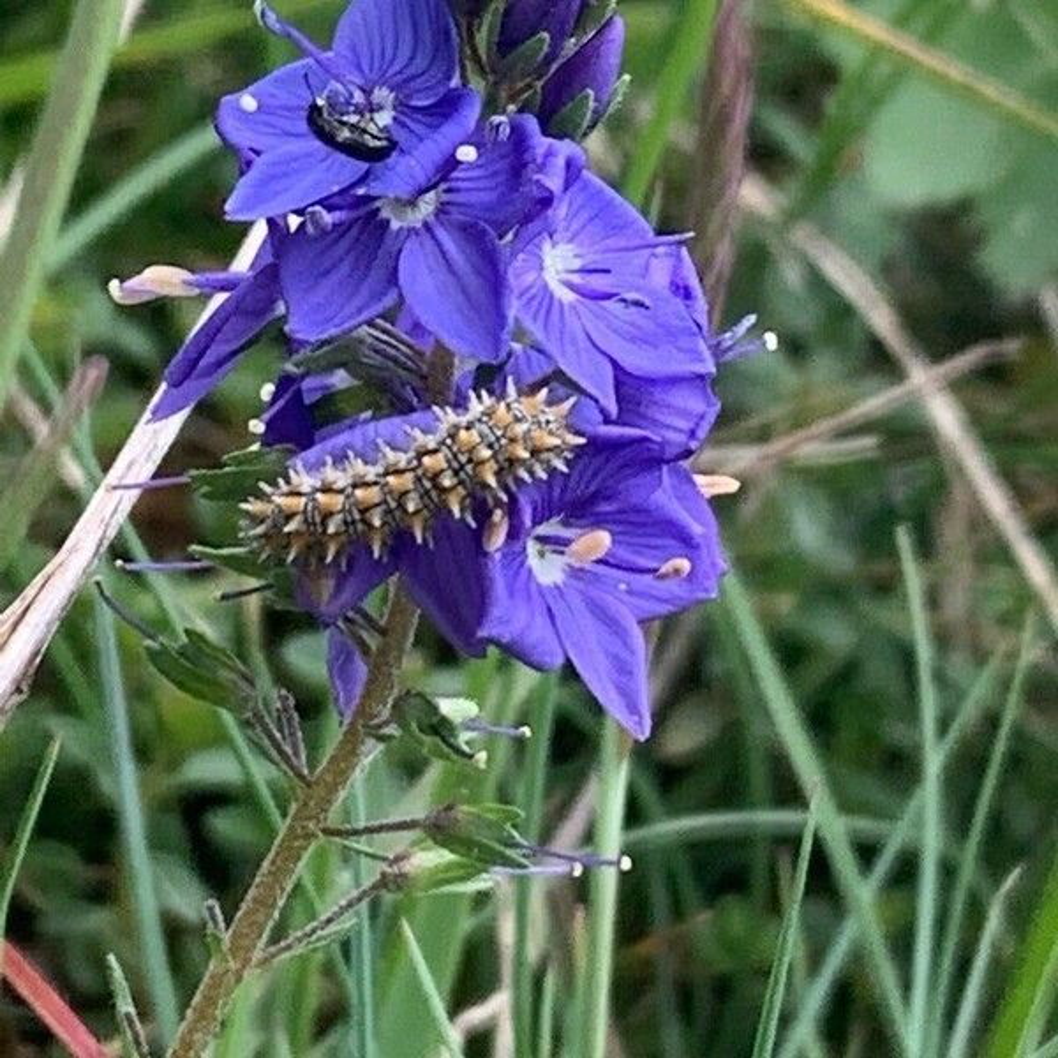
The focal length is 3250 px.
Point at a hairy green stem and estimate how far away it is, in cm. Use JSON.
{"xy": [297, 841], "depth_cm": 17.0}
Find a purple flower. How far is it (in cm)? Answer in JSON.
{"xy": [603, 570], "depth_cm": 17.1}
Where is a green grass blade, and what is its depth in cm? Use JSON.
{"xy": [928, 803], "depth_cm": 20.8}
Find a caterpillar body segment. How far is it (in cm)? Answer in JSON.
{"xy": [415, 480], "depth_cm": 15.8}
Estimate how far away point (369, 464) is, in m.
0.161
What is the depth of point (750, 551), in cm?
28.2
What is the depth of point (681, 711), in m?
0.277
